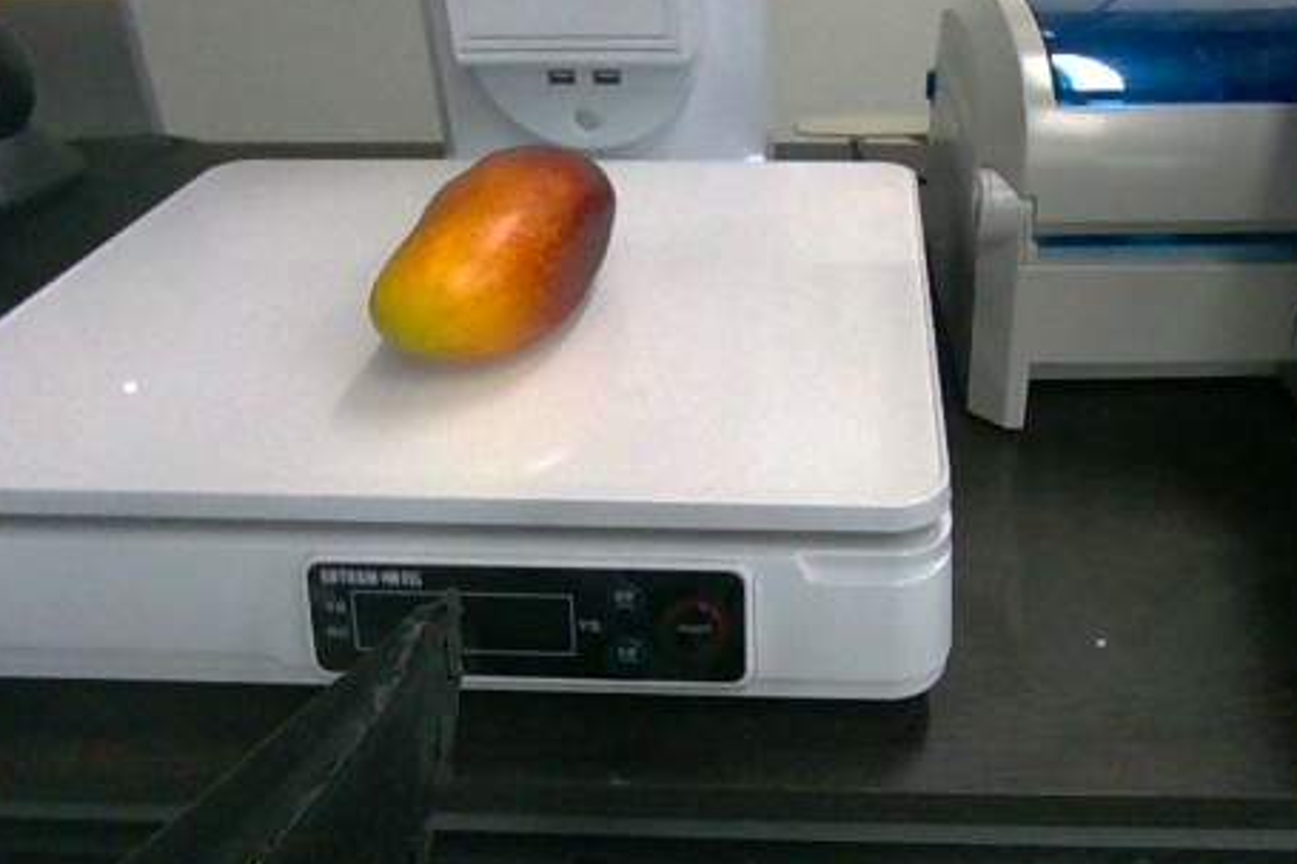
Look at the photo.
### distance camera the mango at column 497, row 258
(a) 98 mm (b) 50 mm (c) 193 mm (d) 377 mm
d

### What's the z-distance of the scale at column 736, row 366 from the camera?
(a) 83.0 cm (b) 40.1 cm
b

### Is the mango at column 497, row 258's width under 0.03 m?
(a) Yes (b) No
b

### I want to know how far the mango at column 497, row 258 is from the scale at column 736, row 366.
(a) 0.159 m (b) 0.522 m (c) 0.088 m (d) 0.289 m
c

